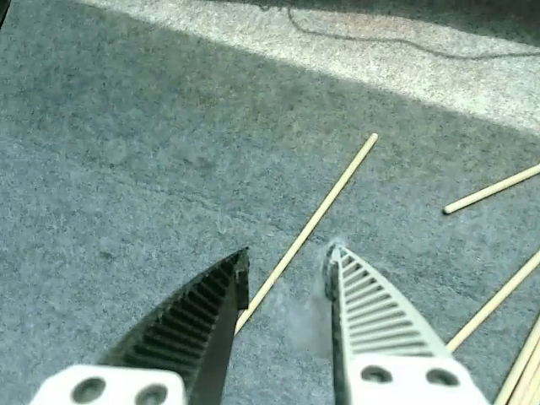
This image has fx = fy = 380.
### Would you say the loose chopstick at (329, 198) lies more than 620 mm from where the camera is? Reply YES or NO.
NO.

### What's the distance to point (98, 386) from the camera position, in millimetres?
Approx. 74 mm.

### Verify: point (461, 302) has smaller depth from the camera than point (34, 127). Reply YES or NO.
YES.

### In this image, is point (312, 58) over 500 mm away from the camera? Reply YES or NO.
NO.

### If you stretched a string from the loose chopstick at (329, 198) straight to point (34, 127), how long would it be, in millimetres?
Approx. 263 mm.

